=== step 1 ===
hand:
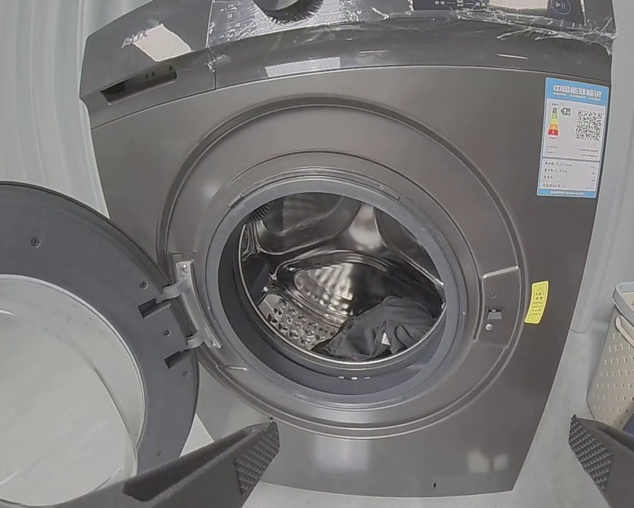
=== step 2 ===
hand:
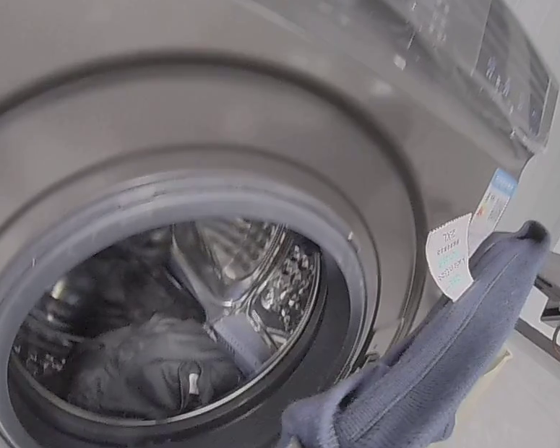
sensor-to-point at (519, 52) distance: 27.4 cm
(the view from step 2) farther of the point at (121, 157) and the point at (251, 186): The point at (251, 186)
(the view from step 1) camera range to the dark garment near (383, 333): 47.7 cm
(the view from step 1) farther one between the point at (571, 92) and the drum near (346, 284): The drum near (346, 284)
